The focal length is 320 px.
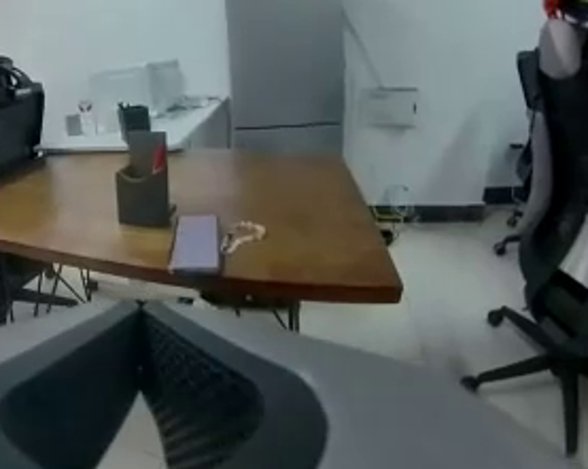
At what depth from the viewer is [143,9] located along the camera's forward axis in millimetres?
1522

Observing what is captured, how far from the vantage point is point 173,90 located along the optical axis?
1367 mm

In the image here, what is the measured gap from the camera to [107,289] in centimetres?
137.3

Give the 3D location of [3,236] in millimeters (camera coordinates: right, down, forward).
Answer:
(-514, 39, 434)

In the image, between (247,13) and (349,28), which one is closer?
(247,13)

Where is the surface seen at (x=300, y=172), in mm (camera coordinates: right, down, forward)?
(18, -143, 789)

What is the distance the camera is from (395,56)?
5.542ft

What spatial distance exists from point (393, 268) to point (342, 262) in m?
0.070

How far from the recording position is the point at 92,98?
99.7cm

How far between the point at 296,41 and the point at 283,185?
2.943 ft

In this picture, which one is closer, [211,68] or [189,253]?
[189,253]

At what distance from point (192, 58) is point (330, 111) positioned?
95.5cm

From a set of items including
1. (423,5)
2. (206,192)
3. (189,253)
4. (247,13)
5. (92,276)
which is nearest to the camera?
(189,253)

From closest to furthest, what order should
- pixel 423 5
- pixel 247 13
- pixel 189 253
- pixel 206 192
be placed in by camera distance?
pixel 189 253 < pixel 206 192 < pixel 247 13 < pixel 423 5

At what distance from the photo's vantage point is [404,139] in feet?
6.321

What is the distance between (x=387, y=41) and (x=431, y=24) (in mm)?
278

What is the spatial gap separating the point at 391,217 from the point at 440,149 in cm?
48.5

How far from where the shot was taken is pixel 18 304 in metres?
1.123

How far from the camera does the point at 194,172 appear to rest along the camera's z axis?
0.775m

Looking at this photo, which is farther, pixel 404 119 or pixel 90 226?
pixel 404 119

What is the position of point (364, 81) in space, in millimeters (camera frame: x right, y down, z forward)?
(432, -801, 1744)

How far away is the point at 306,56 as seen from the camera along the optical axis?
132.0 centimetres

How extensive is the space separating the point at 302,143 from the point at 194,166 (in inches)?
32.23
